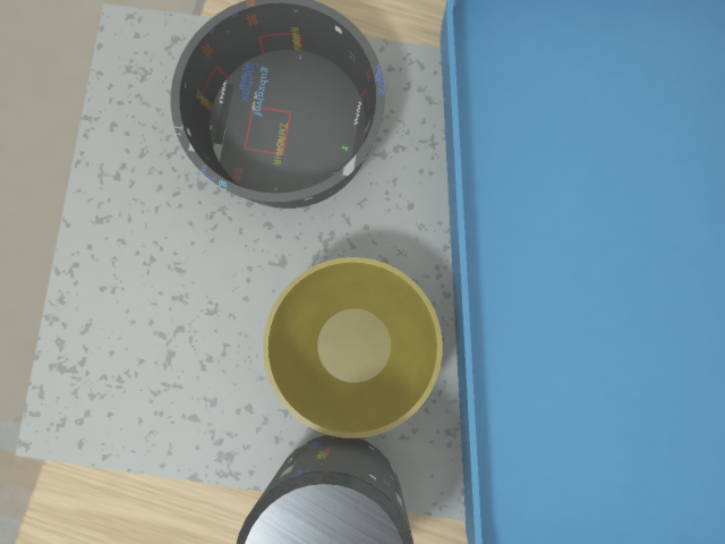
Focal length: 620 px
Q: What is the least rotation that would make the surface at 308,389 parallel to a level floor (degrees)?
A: 57 deg.
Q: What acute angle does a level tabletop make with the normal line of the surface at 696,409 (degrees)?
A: 90 deg.
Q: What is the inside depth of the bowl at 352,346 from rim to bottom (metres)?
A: 0.045 metres.
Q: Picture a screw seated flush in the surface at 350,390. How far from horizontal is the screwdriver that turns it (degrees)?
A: 46 deg.
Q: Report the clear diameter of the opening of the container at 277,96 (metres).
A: 0.106 metres.
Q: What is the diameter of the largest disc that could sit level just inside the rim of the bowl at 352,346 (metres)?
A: 0.086 metres.
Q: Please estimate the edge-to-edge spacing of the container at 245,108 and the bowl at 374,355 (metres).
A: 0.036 metres.
